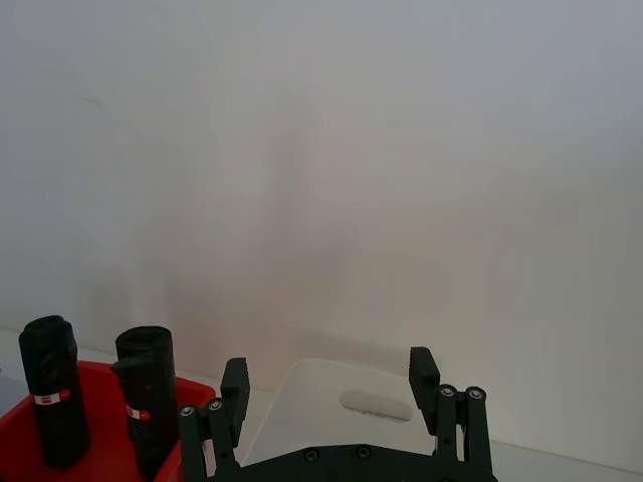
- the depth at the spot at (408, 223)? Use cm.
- Estimated at 42.5 cm.
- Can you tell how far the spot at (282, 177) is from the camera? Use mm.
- The camera is 435 mm from the spot at (282, 177).
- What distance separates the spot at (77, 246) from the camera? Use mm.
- 520 mm, roughly.
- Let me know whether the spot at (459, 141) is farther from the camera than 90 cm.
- No
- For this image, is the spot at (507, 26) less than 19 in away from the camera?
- Yes
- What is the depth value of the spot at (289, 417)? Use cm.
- It's roughly 41.1 cm from the lens.
